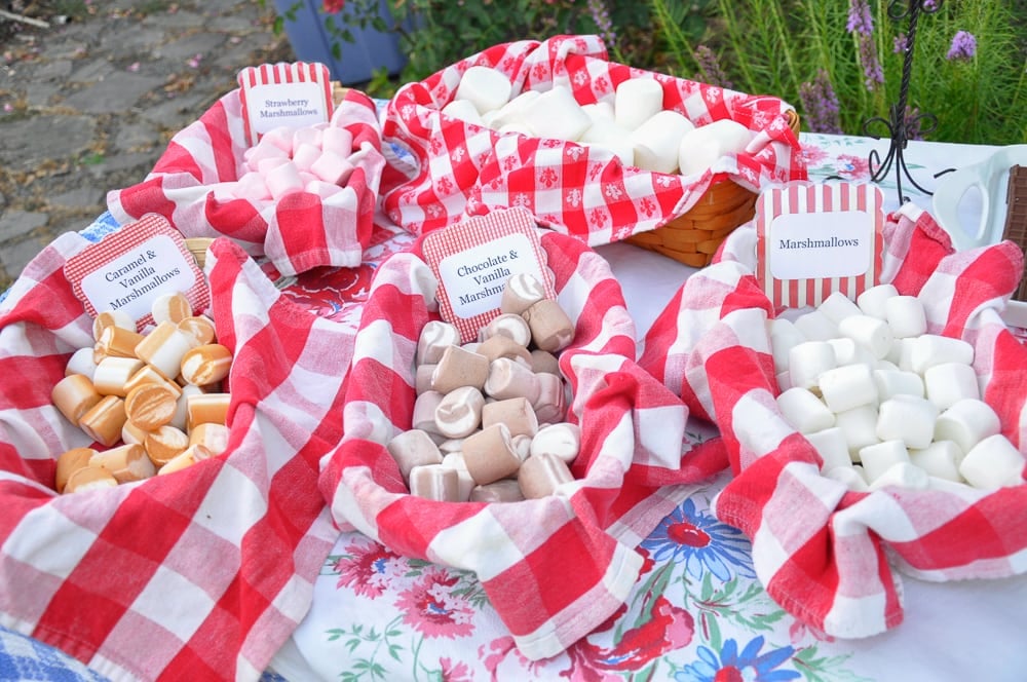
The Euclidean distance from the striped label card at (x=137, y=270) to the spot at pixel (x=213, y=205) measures 7.6 cm.
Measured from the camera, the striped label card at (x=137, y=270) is 84.5 cm away.
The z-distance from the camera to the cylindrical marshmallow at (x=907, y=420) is 68.2 cm.
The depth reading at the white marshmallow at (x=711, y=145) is 84.9 cm.
